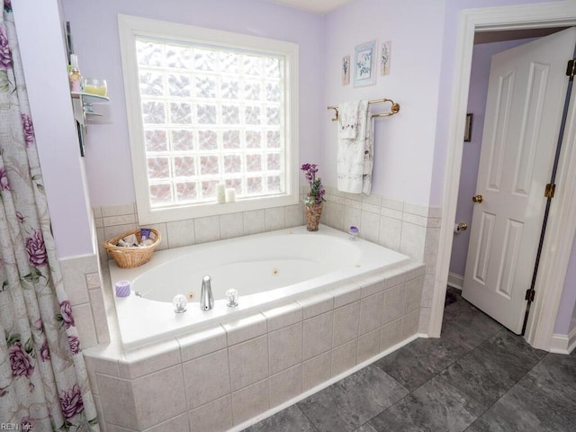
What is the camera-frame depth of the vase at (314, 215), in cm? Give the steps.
Edges: (313, 202), (313, 232)
True size parallel to the image plane ≈ 25.3 cm
Apparent size = 232 - 202 = 30 px
Focal length ≈ 310 px
Distance from the camera = focal length * true size / apparent size = 310 * 25.3 / 30 = 261.4 cm
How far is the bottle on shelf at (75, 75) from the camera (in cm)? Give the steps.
Edges: (75, 54), (75, 92)
True size parallel to the image plane ≈ 17.2 cm
Apparent size = 92 - 54 = 38 px
Distance from the camera = focal length * true size / apparent size = 310 * 17.2 / 38 = 140.3 cm
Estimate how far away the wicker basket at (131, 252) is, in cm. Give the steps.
Edges: (109, 256), (160, 235)
True size parallel to the image plane ≈ 35.0 cm
Apparent size = sqrt((160 - 109)^2 + (256 - 235)^2) = 55 px
Distance from the camera = focal length * true size / apparent size = 310 * 35.0 / 55 = 197.3 cm
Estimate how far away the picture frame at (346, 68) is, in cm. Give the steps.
Edges: (346, 55), (346, 85)
True size parallel to the image plane ≈ 23.4 cm
Apparent size = 85 - 55 = 30 px
Distance from the camera = focal length * true size / apparent size = 310 * 23.4 / 30 = 241.8 cm
